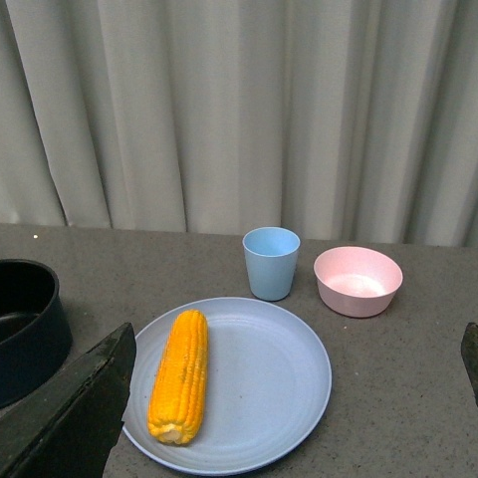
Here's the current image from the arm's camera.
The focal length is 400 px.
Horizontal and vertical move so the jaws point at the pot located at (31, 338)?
left: 24 centimetres / down: 21 centimetres
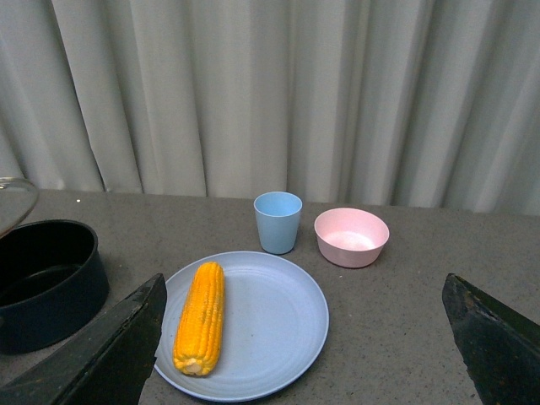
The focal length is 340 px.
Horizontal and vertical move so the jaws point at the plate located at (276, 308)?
left: 0 centimetres / down: 28 centimetres
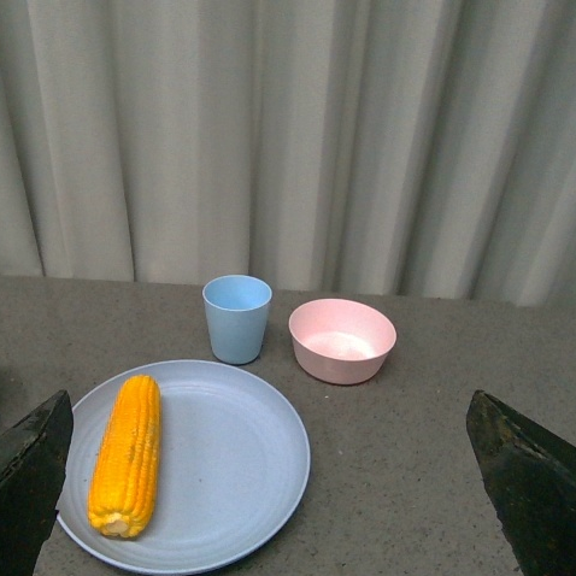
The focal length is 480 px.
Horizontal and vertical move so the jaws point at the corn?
left: 8 centimetres / down: 23 centimetres
